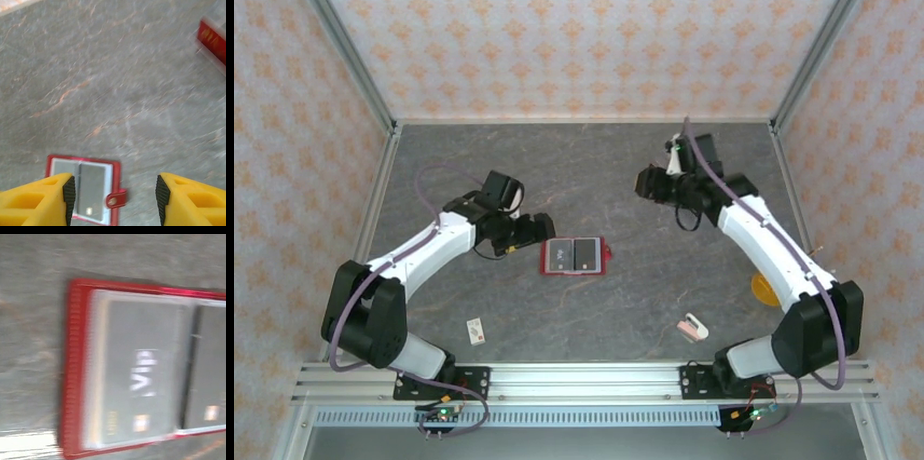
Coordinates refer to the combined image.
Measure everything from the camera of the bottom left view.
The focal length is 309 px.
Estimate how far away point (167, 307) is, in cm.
18.7
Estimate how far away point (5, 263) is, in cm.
15.1
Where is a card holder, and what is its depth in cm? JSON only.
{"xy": [76, 368], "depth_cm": 17.0}
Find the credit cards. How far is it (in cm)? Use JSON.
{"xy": [141, 372], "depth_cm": 18.7}
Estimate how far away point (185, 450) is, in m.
0.229
